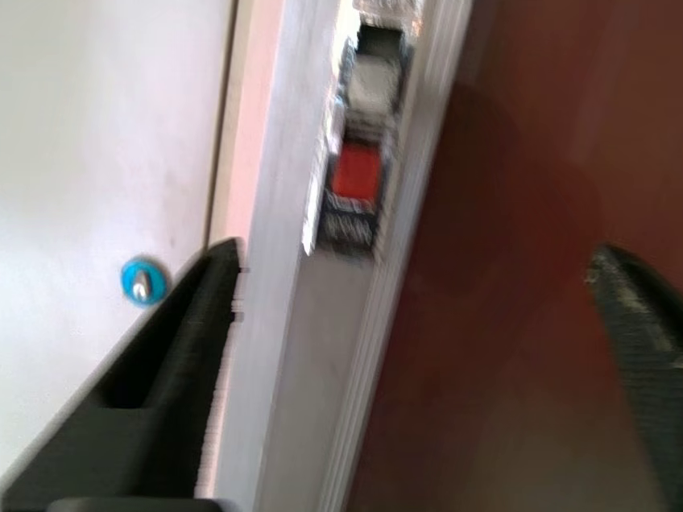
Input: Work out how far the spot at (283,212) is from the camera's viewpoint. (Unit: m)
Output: It's roughly 0.250 m from the lens.
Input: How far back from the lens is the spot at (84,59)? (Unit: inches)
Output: About 19.9 in from the camera.
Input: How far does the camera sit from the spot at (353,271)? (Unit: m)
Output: That's 0.248 m.
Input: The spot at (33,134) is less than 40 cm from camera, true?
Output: nope
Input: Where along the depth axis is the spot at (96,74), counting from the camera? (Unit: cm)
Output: The spot at (96,74) sits about 50.7 cm away.
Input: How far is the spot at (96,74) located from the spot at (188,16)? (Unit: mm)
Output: Roughly 111 mm in a straight line.
